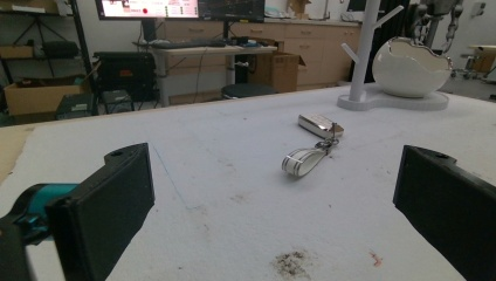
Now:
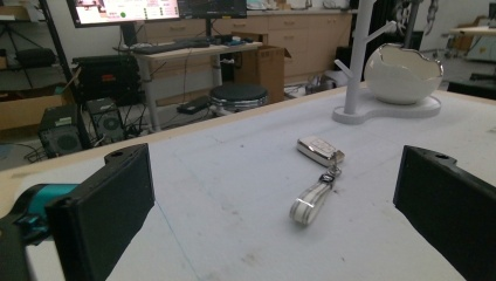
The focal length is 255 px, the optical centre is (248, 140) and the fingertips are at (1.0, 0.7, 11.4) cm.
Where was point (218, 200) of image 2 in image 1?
[215, 155]
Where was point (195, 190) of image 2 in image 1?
[195, 146]
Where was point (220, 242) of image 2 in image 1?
[212, 184]
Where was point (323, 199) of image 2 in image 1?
[317, 161]
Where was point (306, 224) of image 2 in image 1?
[297, 176]
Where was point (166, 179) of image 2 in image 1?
[168, 137]
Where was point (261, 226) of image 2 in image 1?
[253, 176]
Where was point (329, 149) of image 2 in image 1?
[328, 123]
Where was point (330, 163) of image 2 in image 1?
[328, 135]
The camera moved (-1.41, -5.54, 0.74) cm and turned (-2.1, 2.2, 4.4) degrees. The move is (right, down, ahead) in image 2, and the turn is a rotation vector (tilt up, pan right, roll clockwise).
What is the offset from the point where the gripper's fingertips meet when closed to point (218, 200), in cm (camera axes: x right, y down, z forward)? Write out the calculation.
Same point in image 1: (215, 155)
Lens distortion: small
Corrected for the turn = (215, 155) rotated by (2.1, -2.2, -4.4) degrees = (206, 149)
Shift in y = 149 - 200 = -51 px
Pixels from centre = 149 - 140 = 9 px
Depth = (focal length * move down - pixels from centre * move ahead) / shift = (255 * (-5.54) - 9 * 0.74) / (-51) = (-1412.7 - 6.66) / (-51) = -1419.36 / (-51) = 27.8 cm
Right of the camera = (x - centre x) * depth / focal length = (218 - 248) * 27.8 / 255 = -3.3 cm
Down from the camera = (y - centre y) * depth / focal length = (200 - 140) * 27.8 / 255 = 6.5 cm
From the fingertips = (right, down, depth) - fingertips = (-3.3, 6.5, 27.8) - (1.0, 0.7, 11.4) = (-4.3, 5.8, 16.4) cm
Is that point where the fingertips would close? no
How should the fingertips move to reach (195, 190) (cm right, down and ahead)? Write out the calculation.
Same point in image 1: (195, 146)
Lens distortion: small
Corrected for the turn = (195, 146) rotated by (2.1, -2.2, -4.4) degrees = (185, 141)
Shift in y = 141 - 190 = -49 px
Pixels from centre = 141 - 140 = 1 px
Depth = (focal length * move down - pixels from centre * move ahead) / shift = (255 * (-5.54) - 1 * 0.74) / (-49) = (-1412.7 - 0.74) / (-49) = -1413.44 / (-49) = 28.8 cm
Right of the camera = (x - centre x) * depth / focal length = (195 - 248) * 28.8 / 255 = -6.0 cm
Down from the camera = (y - centre y) * depth / focal length = (190 - 140) * 28.8 / 255 = 5.6 cm
From the fingertips = (right, down, depth) - fingertips = (-6.0, 5.6, 28.8) - (1.0, 0.7, 11.4) = (-7.0, 4.9, 17.4) cm
Is that point where the fingertips would close? no
